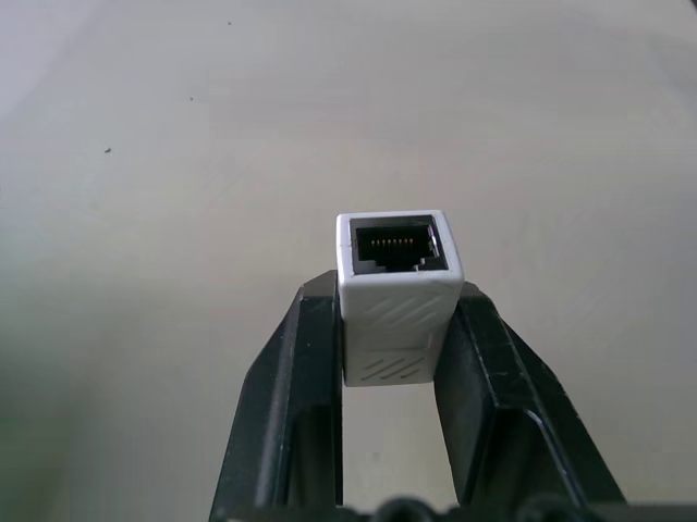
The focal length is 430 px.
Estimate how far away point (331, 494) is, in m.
0.066
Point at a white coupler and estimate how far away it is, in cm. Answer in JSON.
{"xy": [398, 294], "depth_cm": 7.3}
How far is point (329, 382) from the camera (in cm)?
6.2
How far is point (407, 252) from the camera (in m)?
0.082
